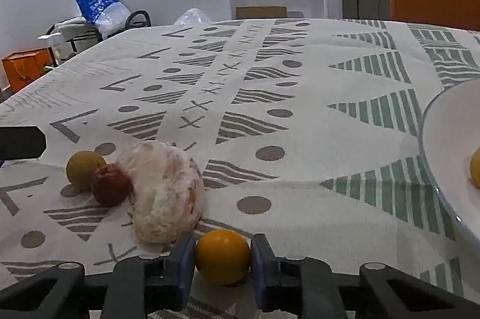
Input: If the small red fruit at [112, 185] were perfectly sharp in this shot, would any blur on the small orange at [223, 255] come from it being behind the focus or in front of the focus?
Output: in front of the focus
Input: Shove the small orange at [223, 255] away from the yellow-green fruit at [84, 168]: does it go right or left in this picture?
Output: right
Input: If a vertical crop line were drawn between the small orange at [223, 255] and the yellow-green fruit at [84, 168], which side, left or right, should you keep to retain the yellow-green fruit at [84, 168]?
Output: left
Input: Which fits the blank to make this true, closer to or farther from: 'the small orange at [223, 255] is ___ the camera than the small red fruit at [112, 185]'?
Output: closer to
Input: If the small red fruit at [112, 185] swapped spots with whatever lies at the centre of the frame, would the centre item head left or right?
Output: left
